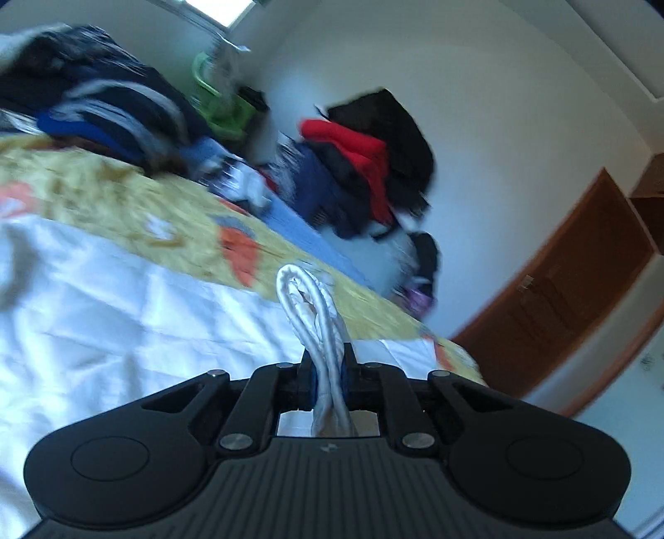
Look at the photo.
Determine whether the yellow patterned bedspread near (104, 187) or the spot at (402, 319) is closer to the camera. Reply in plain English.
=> Out of the yellow patterned bedspread near (104, 187) and the spot at (402, 319), closest to the camera is the yellow patterned bedspread near (104, 187).
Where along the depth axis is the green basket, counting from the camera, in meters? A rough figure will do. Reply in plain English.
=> The distance from the camera to the green basket is 1.7 m.
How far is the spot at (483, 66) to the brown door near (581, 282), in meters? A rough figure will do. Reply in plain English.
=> In the real scene, the spot at (483, 66) and the brown door near (581, 282) are separated by 1.7 m, point to point.
